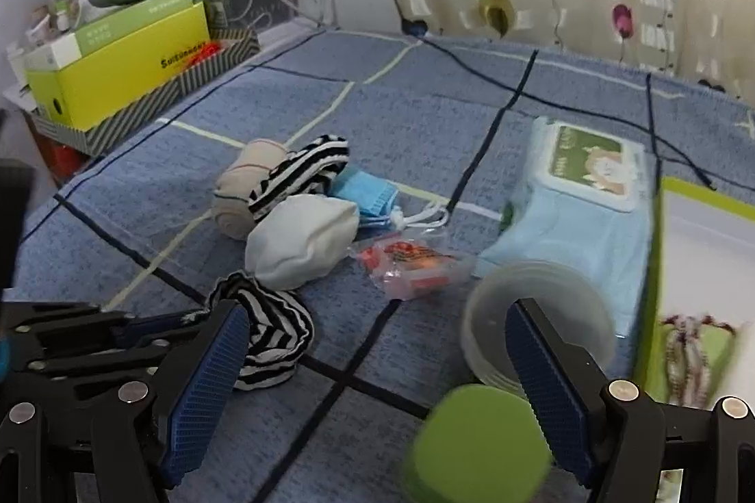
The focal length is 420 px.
Sweeping your eyes across from the left edge, would the box near x=81, y=94 be seen before or after the midpoint?
A: after
B: before
B: before
What sign is the box near x=81, y=94's horizontal offset from centre if rightward counts as positive, positive or negative?
A: positive
B: negative
B: negative
